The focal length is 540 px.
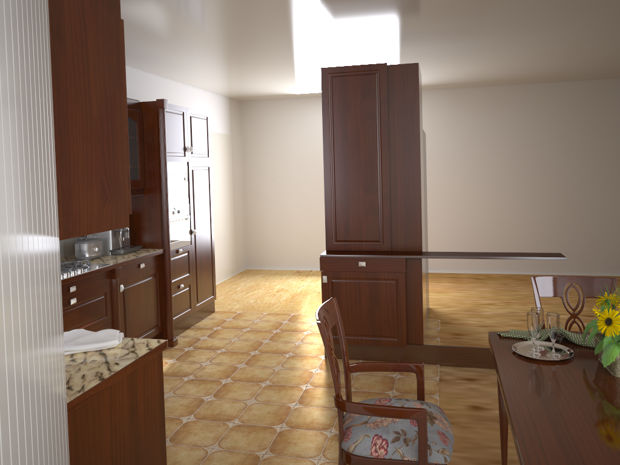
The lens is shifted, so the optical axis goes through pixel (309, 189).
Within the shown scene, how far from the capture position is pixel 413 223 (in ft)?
13.1

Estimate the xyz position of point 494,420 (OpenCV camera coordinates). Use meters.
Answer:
(1.04, 1.30, 3.01)

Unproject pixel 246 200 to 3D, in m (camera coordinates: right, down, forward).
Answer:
(-0.94, 0.16, 7.86)

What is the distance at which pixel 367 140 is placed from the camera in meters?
4.01

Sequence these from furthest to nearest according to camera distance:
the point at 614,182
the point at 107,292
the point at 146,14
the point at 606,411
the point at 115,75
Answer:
the point at 614,182, the point at 107,292, the point at 146,14, the point at 115,75, the point at 606,411

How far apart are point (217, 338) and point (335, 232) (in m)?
1.45

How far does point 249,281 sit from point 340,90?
3.67 m

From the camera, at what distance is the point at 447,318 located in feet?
16.6

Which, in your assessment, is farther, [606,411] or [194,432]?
[194,432]

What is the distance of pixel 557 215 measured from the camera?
684 centimetres

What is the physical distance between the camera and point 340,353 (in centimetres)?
402

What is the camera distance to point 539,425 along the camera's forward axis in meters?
1.38

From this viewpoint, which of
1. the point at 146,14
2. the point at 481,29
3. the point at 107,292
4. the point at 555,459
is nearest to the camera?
the point at 555,459

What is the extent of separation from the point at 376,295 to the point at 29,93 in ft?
10.4

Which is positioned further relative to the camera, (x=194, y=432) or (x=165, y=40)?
(x=165, y=40)

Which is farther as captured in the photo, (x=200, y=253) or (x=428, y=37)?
(x=200, y=253)

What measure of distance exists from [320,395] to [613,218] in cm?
507

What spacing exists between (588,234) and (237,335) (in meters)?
4.71

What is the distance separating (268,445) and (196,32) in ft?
9.10

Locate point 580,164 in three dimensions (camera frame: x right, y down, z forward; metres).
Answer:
(3.42, -0.32, 6.75)

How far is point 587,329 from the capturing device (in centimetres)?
184

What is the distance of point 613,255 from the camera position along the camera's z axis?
671 centimetres

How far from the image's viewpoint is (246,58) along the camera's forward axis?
482 centimetres
